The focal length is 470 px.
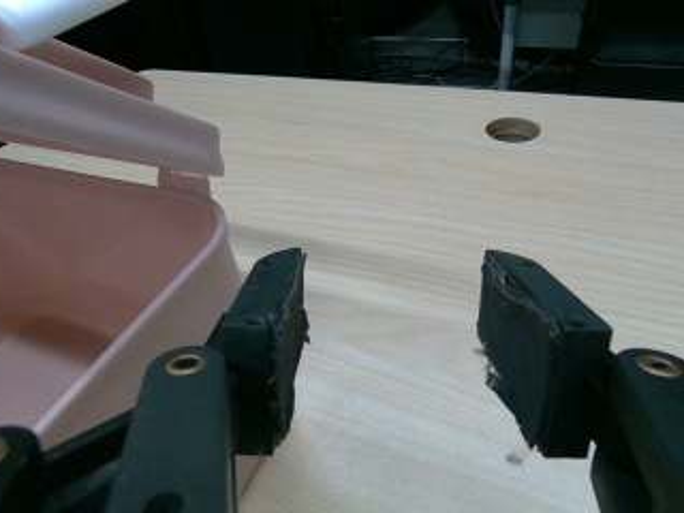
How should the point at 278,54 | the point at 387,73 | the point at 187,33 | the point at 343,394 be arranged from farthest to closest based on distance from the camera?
the point at 387,73 → the point at 278,54 → the point at 187,33 → the point at 343,394

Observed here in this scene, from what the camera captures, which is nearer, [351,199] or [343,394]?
[343,394]

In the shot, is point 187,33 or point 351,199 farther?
point 187,33

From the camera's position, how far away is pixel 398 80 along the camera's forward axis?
2050 mm

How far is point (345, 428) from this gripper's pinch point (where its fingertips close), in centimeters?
14.7

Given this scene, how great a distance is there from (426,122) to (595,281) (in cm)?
24.1

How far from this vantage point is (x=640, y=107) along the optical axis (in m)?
0.431

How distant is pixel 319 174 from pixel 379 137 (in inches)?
3.07

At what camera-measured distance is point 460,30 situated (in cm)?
200.1

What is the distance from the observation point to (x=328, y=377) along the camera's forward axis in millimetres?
259

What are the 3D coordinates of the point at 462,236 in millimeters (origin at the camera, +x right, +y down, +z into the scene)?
(86, -14, 330)

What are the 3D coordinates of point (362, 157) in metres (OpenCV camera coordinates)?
(0.019, -0.091, 0.425)

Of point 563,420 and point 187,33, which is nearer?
point 563,420

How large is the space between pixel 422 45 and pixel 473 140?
1932 millimetres

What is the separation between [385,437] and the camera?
229mm

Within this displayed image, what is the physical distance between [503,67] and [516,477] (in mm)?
1627

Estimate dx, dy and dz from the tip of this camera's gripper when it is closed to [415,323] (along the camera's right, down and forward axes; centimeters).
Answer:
(3.3, 3.4, 16.6)

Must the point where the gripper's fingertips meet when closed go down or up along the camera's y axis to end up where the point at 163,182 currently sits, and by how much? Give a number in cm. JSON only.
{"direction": "up", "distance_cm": 3.5}

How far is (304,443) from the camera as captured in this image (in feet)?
0.763

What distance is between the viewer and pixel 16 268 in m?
0.288

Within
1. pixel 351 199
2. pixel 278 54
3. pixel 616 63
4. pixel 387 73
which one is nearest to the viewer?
pixel 351 199

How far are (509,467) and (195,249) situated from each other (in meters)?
0.171

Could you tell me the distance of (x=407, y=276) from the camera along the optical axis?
1.010 feet

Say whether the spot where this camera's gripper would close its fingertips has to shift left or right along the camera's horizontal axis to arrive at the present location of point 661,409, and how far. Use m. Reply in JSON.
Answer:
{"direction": "right", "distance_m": 0.029}

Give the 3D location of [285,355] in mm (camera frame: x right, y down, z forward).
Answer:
(-10, 17, 80)

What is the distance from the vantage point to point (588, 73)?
3.534 ft
